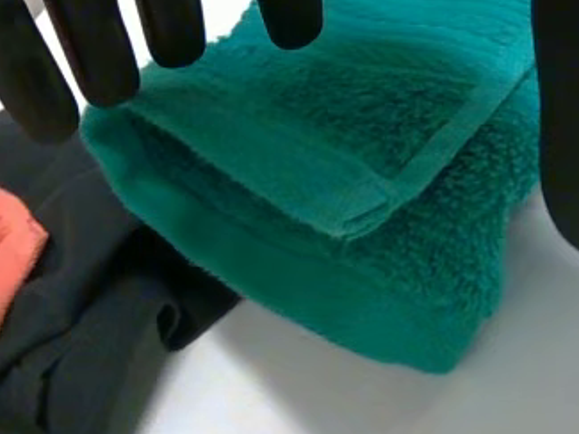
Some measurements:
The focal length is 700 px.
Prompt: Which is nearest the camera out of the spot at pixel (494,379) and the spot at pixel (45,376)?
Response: spot at pixel (494,379)

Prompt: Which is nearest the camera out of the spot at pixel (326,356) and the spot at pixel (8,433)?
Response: spot at pixel (326,356)

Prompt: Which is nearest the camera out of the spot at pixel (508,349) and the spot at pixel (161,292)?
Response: spot at pixel (508,349)

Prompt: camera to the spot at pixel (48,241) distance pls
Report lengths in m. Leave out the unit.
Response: 0.243

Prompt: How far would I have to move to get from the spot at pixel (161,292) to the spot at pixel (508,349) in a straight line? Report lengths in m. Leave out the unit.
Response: 0.105

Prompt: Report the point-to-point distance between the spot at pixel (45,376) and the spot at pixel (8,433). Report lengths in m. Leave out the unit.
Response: 0.021

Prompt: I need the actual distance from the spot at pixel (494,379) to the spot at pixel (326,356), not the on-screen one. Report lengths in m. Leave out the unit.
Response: 0.047

